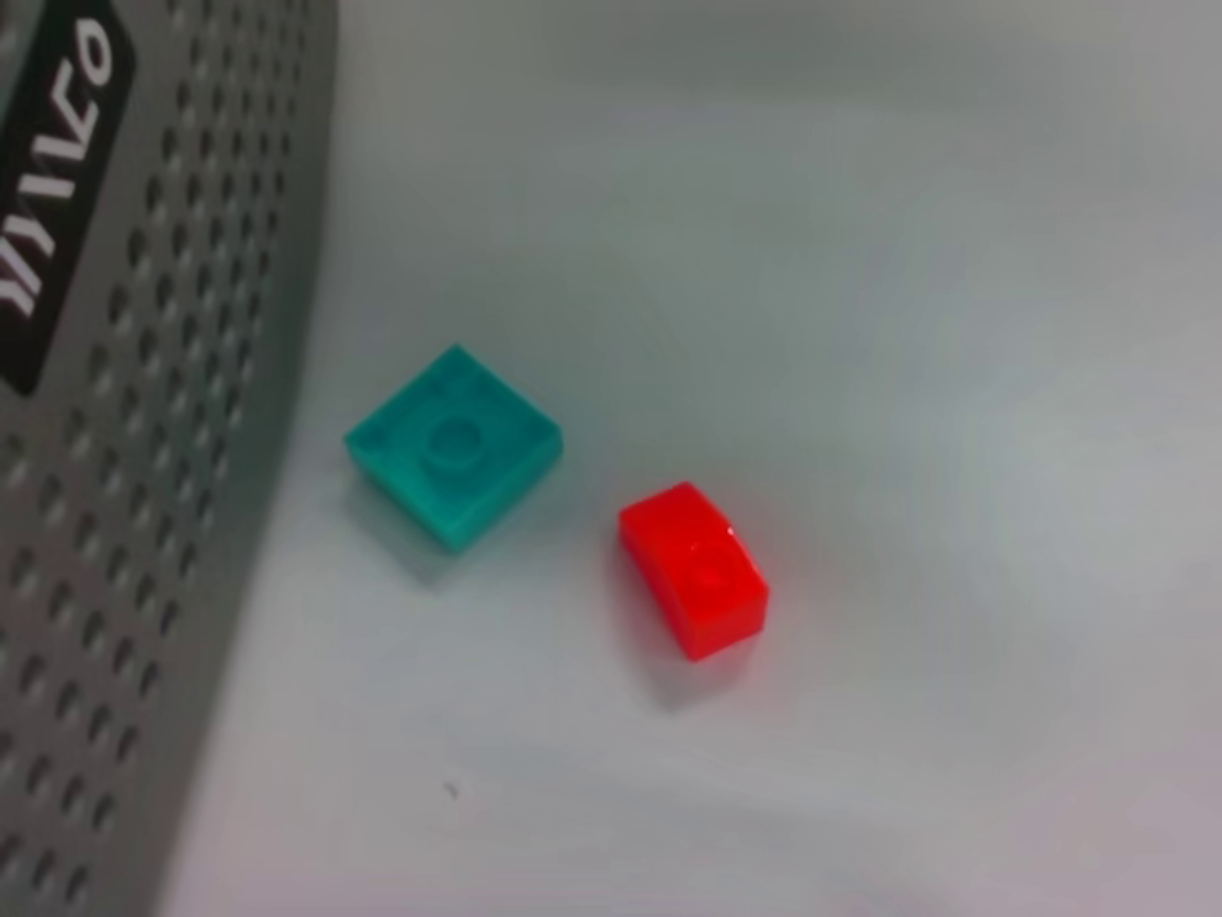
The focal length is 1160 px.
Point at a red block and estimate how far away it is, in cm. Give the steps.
Location: (695, 568)
Endpoints: (654, 495), (738, 642)
Apparent size = sqrt((738 - 654)^2 + (642 - 495)^2) = 169 px
True size: about 3.2 cm
Distance = focal length * true size / apparent size = 1160 * 3.2 / 169 = 22.0 cm
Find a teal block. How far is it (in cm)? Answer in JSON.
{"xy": [457, 446], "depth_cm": 23.4}
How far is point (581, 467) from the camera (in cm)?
23.9
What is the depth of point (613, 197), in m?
0.273
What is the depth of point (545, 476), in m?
0.238
